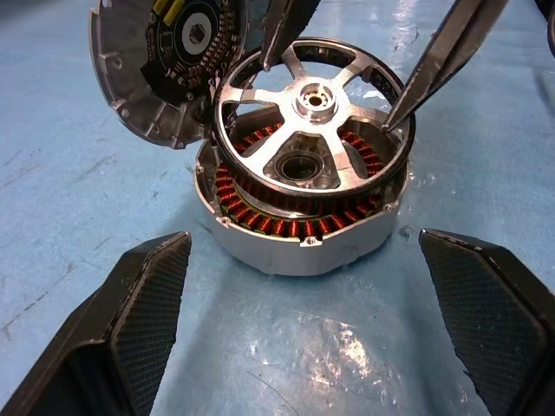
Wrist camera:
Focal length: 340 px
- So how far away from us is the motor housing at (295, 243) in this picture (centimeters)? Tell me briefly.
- 12.2 centimeters, roughly.
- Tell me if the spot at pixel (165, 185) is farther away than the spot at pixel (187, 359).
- yes
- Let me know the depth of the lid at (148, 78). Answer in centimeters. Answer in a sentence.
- It's roughly 12.4 centimeters from the lens.
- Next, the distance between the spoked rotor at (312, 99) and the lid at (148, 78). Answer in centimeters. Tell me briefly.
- Best guess: 6.3 centimeters.
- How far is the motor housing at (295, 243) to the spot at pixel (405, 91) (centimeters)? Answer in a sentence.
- It comes to 6.8 centimeters.
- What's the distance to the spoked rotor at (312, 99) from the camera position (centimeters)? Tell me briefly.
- Estimated at 13.7 centimeters.
